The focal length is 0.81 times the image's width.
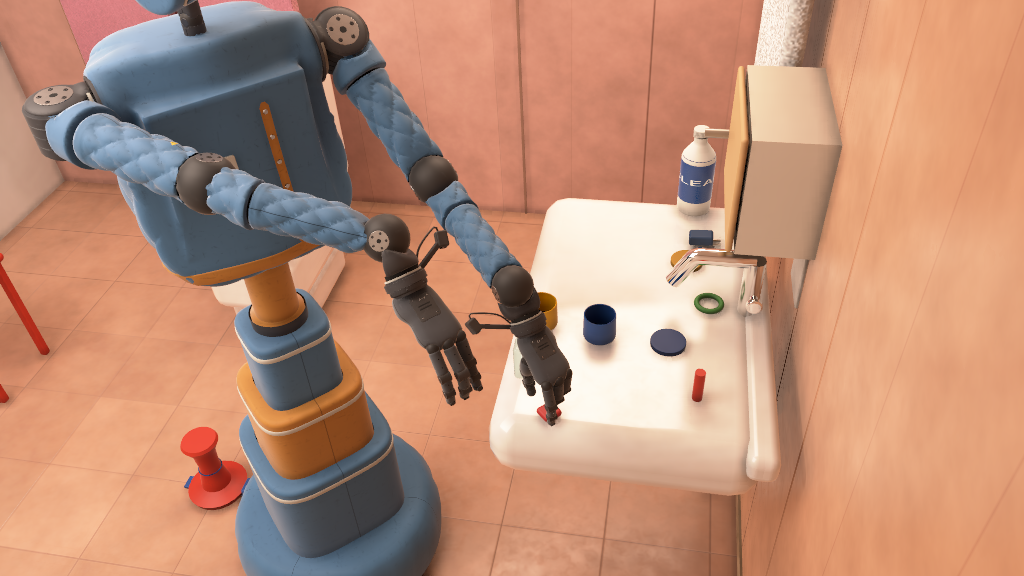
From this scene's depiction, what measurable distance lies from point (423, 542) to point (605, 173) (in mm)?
1784

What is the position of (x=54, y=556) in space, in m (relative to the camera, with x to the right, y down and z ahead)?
(-1.340, 0.786, 2.436)

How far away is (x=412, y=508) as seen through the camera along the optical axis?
7.448 ft

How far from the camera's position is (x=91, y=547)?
2.454 m

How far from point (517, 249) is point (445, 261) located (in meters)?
0.303

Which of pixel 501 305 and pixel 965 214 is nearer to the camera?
pixel 965 214

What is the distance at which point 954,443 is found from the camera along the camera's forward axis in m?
0.799

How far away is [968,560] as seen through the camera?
742 mm

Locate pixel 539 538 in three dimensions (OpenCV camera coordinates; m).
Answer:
(0.080, 0.725, 2.407)

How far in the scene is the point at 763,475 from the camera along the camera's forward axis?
1.466 m

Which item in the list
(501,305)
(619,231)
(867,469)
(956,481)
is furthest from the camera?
(619,231)

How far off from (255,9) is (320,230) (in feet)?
1.873

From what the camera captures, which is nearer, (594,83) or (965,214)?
(965,214)

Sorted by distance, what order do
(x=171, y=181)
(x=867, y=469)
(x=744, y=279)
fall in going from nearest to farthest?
(x=867, y=469)
(x=171, y=181)
(x=744, y=279)

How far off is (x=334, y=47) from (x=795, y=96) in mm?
867

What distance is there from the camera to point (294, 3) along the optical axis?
3.003m

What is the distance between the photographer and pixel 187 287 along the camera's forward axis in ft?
11.053

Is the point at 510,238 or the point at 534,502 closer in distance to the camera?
the point at 534,502

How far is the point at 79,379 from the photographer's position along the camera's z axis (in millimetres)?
2993

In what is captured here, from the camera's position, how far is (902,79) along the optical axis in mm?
1088

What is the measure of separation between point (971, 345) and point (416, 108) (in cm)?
288.0

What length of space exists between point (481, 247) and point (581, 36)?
1.873 meters

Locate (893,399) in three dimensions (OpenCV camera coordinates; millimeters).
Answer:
(462, 135, 1007)
